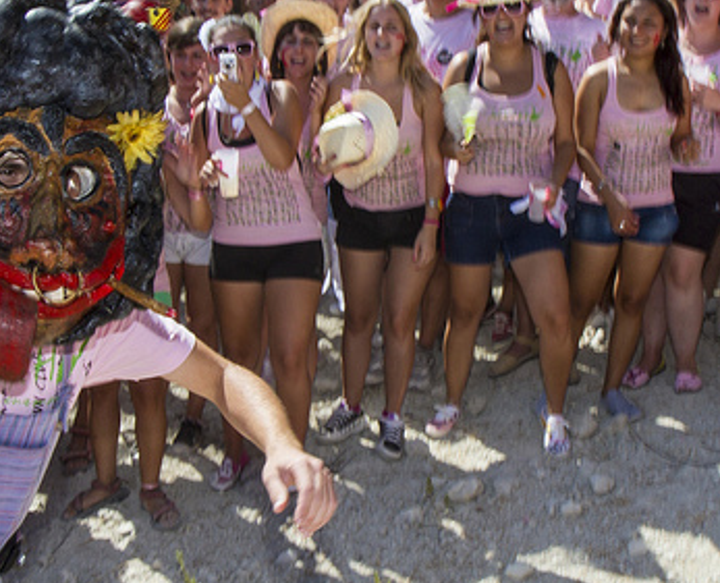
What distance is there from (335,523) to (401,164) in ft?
5.30

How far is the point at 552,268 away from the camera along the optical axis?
15.6ft

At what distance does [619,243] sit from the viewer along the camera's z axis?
497cm

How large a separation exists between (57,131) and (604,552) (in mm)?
3087

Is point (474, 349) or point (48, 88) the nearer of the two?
point (48, 88)

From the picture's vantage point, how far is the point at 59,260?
1.98m

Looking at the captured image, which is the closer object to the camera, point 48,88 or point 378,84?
point 48,88

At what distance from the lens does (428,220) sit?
15.7ft

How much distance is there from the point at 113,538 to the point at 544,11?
11.4 ft

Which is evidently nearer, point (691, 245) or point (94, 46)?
point (94, 46)

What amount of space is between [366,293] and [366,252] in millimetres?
208

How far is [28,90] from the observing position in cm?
195

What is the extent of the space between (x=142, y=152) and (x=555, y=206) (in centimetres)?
298

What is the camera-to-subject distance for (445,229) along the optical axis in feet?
16.2

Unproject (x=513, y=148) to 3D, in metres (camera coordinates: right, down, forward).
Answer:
(0.71, -0.66, 4.80)

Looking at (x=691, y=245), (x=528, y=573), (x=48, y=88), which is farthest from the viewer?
(x=691, y=245)

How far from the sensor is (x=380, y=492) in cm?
476

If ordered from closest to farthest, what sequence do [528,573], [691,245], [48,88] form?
[48,88]
[528,573]
[691,245]

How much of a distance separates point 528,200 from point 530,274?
34 cm

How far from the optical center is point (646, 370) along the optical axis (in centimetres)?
533

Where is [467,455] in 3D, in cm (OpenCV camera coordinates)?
(50, 76, 498)

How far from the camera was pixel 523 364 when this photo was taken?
5.67 m

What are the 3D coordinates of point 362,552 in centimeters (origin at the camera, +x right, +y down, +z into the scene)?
(1, 107, 443)
